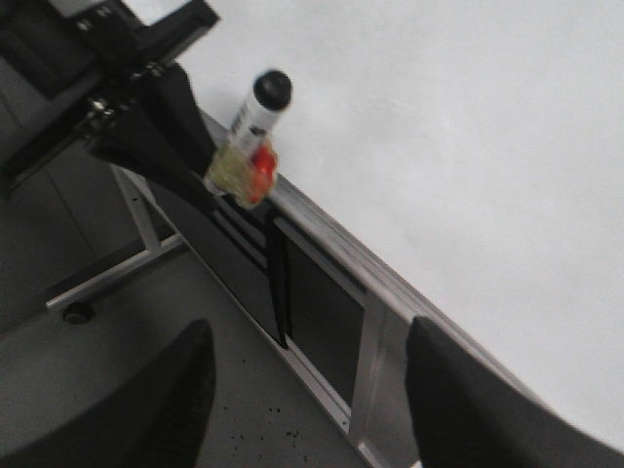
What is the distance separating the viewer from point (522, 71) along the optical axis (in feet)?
0.84

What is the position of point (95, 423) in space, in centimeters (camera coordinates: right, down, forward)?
(-3.3, 3.0, 7.1)

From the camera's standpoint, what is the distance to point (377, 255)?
0.30 metres

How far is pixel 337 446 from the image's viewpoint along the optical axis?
1009 mm

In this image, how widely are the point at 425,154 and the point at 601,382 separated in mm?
147

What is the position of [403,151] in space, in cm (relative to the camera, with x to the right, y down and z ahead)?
(5.4, -4.5, 29.5)

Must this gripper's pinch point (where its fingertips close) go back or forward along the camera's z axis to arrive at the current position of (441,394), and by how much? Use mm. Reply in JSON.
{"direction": "back", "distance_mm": 27}

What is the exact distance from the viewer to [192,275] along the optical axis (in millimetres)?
1321

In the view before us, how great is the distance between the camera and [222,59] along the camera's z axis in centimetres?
39.8

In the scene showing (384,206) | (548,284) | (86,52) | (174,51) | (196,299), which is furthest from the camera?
(196,299)

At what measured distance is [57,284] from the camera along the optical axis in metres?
1.19

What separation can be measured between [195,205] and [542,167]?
0.19 meters

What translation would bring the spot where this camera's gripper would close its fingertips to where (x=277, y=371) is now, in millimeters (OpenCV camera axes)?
(-92, 318, 1013)

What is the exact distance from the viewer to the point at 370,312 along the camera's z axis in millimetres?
410

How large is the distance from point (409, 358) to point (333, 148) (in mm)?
229

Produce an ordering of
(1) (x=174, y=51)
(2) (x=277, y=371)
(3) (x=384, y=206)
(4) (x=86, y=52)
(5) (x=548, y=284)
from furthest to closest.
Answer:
(2) (x=277, y=371), (3) (x=384, y=206), (1) (x=174, y=51), (5) (x=548, y=284), (4) (x=86, y=52)

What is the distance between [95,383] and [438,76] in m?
1.18

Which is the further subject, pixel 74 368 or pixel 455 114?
pixel 74 368

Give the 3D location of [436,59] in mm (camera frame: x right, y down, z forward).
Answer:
(72, -98, 287)

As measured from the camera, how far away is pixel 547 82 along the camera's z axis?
9.81 inches

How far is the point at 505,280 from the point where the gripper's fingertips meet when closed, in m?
0.17

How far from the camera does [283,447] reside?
104.3 cm

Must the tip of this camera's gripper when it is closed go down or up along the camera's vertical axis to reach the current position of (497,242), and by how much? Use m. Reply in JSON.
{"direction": "up", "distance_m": 0.022}

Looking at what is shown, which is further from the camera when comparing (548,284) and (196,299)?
(196,299)

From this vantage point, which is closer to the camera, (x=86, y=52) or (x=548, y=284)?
(x=86, y=52)

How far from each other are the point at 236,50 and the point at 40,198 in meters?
0.79

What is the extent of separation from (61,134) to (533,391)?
0.26 metres
